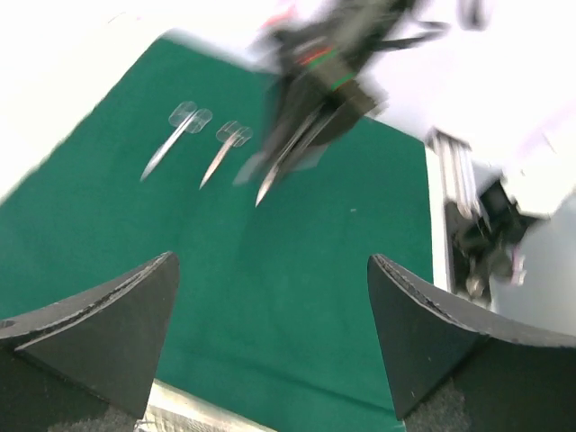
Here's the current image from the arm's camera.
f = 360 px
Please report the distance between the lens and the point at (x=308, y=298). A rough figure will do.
Estimated at 47 centimetres.
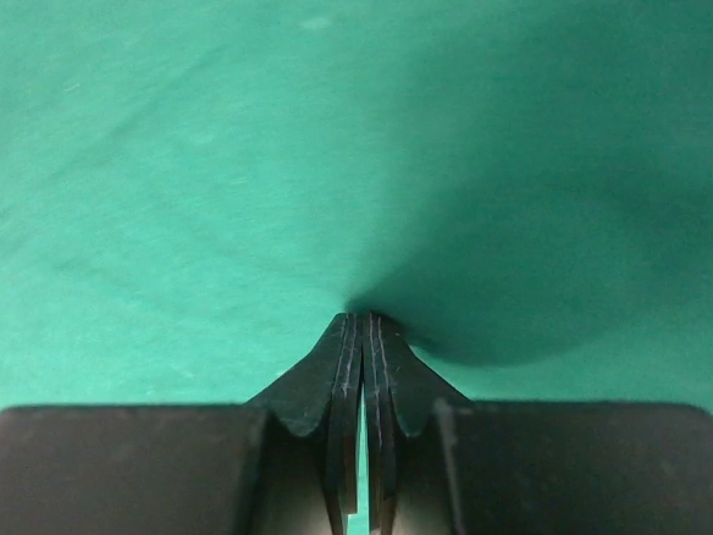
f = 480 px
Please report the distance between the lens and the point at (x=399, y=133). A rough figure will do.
Estimated at 10 centimetres.
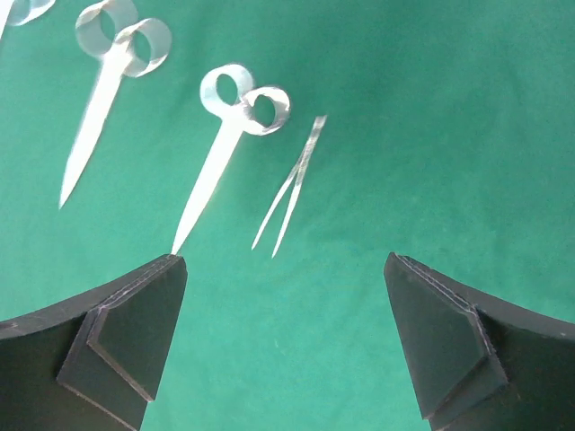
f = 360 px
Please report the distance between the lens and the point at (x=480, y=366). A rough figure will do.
Estimated at 8 centimetres.
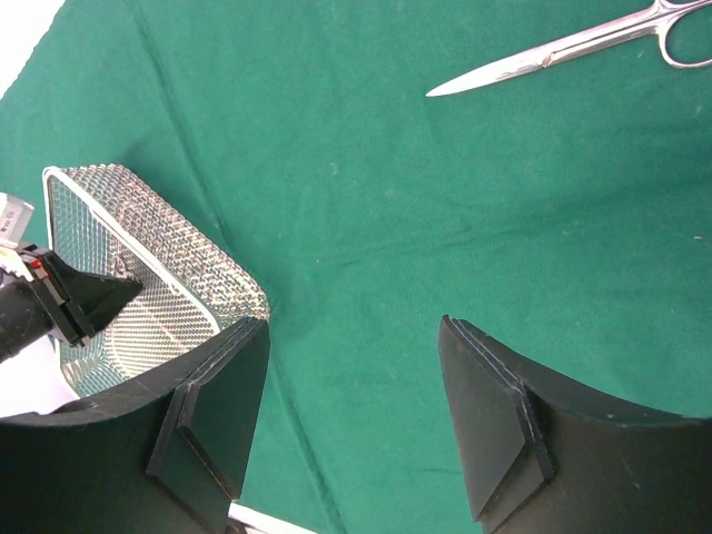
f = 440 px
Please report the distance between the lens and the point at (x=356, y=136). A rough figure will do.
Estimated at 28 centimetres.
